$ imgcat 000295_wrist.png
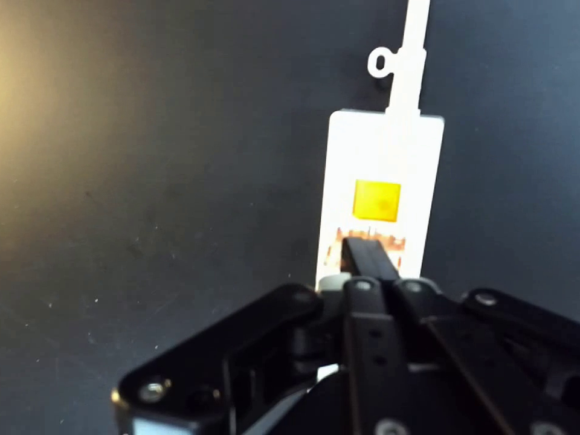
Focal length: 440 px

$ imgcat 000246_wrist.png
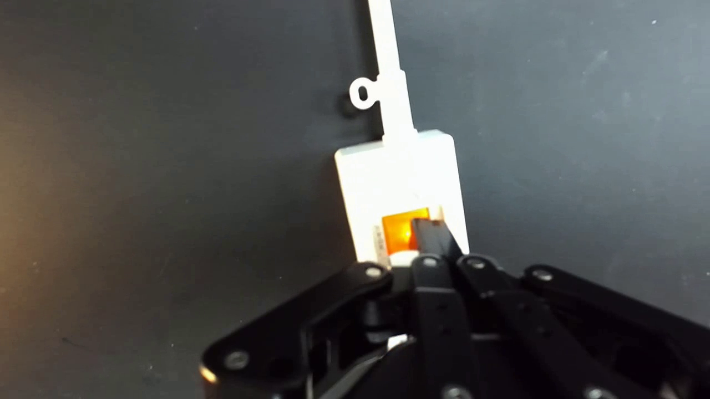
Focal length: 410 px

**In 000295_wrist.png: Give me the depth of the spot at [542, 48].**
0.206 m

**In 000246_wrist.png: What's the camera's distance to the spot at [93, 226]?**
0.207 m

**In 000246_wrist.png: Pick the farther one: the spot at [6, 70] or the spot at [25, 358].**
The spot at [25, 358]

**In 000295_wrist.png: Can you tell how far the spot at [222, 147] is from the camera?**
0.265 m

